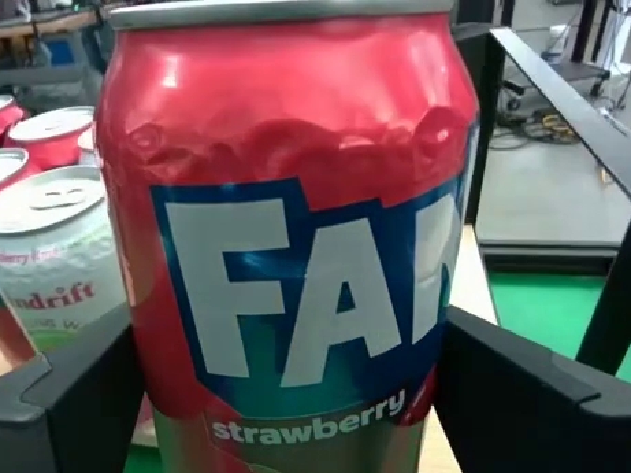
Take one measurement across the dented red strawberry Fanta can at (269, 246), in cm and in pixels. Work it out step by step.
True span: about 5.3 cm
Opposite edges: (118, 246), (457, 246)
Span in the image = 457 - 118 = 339 px
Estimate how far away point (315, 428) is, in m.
0.071
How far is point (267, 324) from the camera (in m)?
0.064
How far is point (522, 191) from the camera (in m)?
1.940
